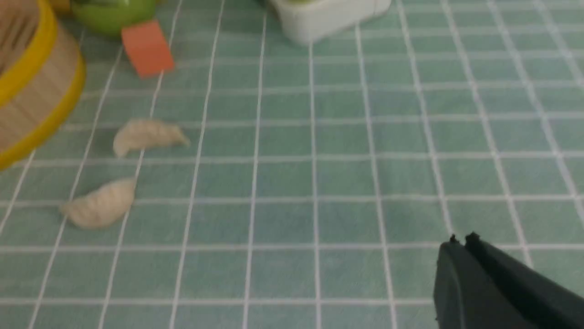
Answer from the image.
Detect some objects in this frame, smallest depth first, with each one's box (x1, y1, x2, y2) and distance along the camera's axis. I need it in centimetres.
beige shell-shaped object: [60, 178, 136, 229]; 30.3 cm
beige shell-shaped object: [113, 119, 190, 158]; 34.1 cm
yellow wooden round container: [0, 0, 85, 170]; 34.3 cm
orange block: [121, 20, 174, 79]; 37.9 cm

